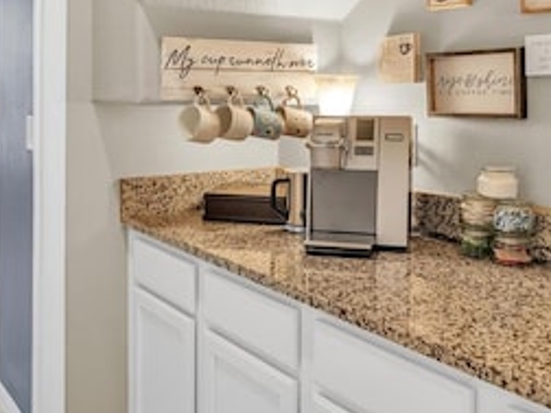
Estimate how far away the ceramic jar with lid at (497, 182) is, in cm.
161.3
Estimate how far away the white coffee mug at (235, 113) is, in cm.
186.8
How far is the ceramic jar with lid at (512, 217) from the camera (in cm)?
156.3
